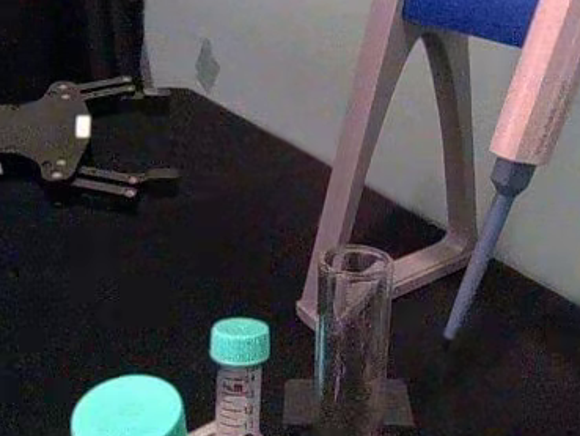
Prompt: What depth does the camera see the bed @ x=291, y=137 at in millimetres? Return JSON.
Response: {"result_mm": null}

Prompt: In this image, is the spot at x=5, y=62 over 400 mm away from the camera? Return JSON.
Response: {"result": true}

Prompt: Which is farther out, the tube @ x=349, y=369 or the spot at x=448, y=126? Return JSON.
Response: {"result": "spot at x=448, y=126"}

